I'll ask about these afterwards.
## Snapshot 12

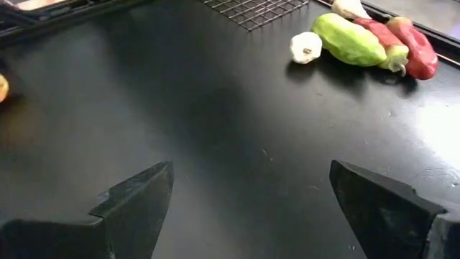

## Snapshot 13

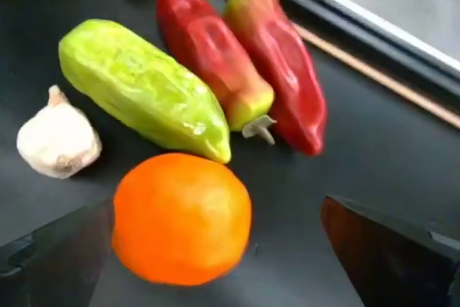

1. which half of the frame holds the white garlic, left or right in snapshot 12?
right
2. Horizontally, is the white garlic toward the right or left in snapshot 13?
left
